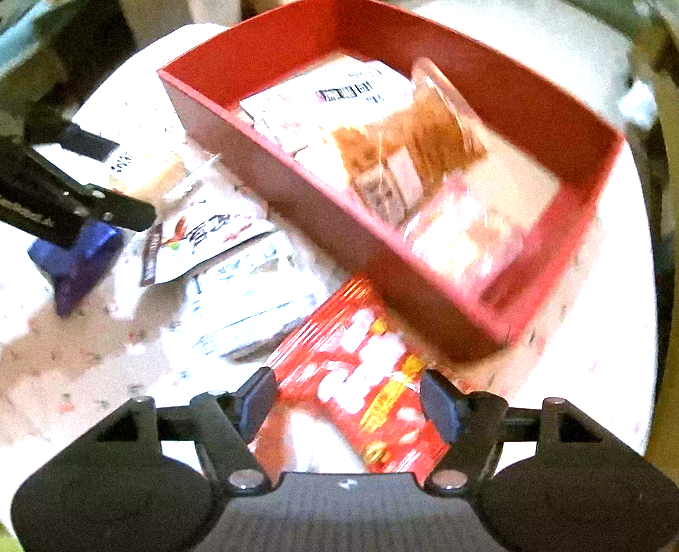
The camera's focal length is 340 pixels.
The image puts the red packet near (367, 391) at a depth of 143 mm.
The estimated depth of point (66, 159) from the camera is 264 mm.
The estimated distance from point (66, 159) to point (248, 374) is 314 mm.
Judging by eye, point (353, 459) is 156 mm from the camera.
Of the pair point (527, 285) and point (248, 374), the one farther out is point (248, 374).
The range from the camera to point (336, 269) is 196 mm.
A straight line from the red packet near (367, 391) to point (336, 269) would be 77 mm long.
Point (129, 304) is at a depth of 195 mm.
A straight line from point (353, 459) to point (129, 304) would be 168 mm long.
